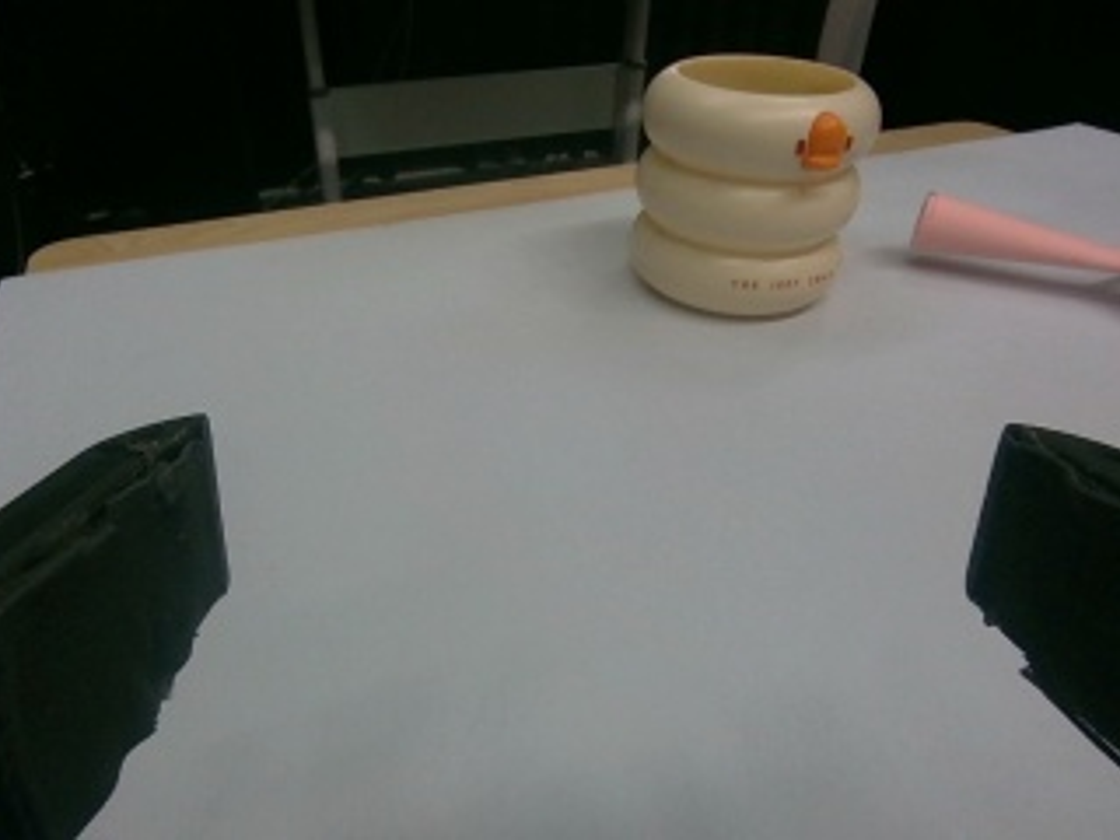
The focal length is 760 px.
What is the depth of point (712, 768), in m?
0.181
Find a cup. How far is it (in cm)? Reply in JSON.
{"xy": [757, 120], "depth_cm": 30.5}
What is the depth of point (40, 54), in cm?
147.0
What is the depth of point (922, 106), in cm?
143.9
